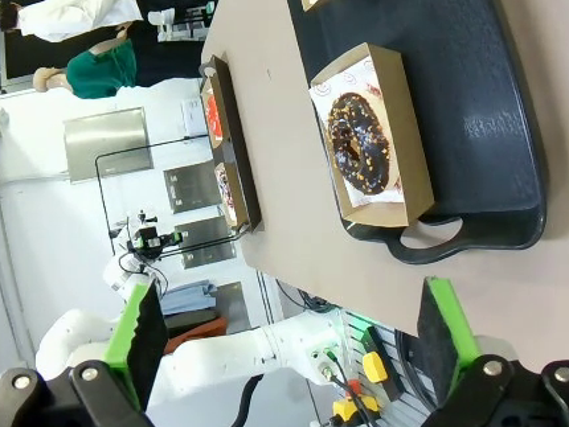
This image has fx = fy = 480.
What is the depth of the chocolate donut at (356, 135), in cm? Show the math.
True size ~ 9.2 cm
Opposite edges: (343, 94), (376, 193)
Size in the image = sqrt((376 - 343)**2 + (193 - 94)**2) = 104 px
Distance = focal length * true size / size in the image = 480 * 9.2 / 104 = 42.5 cm
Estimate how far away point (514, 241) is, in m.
0.261
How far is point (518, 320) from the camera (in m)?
0.299
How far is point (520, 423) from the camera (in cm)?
8.3
